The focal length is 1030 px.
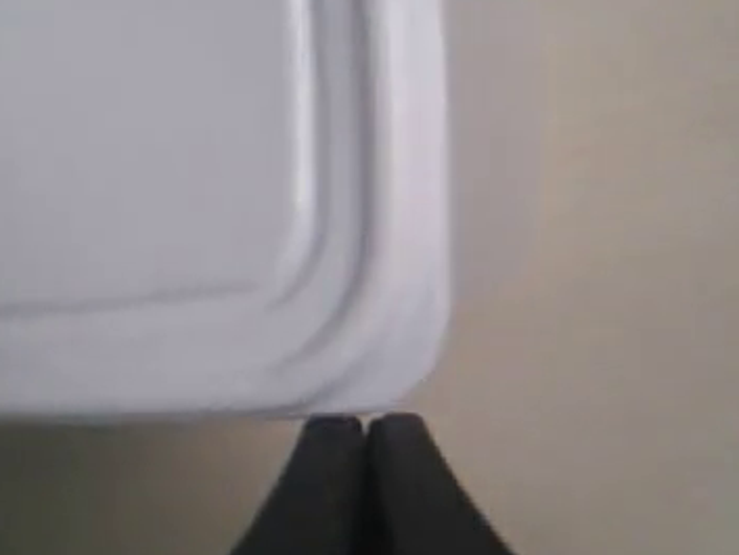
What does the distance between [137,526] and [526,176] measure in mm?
115

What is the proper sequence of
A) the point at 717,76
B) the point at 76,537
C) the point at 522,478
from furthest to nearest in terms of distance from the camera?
the point at 76,537, the point at 522,478, the point at 717,76

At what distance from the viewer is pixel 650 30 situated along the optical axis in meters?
0.164

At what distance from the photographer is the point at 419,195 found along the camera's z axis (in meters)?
0.180

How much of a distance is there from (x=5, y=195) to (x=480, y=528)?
14.6 centimetres

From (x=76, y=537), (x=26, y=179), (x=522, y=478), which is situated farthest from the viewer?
(x=76, y=537)

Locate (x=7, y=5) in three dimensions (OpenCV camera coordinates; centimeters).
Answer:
(-7.4, -5.6, 20.7)

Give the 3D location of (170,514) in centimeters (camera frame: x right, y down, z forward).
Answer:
(-4.2, 4.9, 22.0)

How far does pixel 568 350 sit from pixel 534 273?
0.046ft

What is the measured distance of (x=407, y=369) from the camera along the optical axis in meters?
0.184

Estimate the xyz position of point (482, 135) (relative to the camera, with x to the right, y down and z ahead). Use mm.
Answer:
(20, -25, 178)

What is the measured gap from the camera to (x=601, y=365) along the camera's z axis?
0.173 meters

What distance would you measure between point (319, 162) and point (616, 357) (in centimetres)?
6.2

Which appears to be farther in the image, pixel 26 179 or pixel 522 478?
pixel 26 179

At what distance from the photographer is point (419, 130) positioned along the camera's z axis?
7.08 inches

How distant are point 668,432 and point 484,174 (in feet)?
0.170

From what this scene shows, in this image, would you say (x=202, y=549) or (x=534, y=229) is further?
(x=202, y=549)

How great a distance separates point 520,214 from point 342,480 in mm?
87

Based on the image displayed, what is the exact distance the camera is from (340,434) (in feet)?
0.364

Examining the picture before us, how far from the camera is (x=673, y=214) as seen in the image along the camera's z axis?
0.165 metres

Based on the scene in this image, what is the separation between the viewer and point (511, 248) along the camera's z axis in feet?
0.584

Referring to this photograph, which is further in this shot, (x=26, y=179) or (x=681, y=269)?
(x=26, y=179)

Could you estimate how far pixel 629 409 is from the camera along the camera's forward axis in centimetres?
17.2
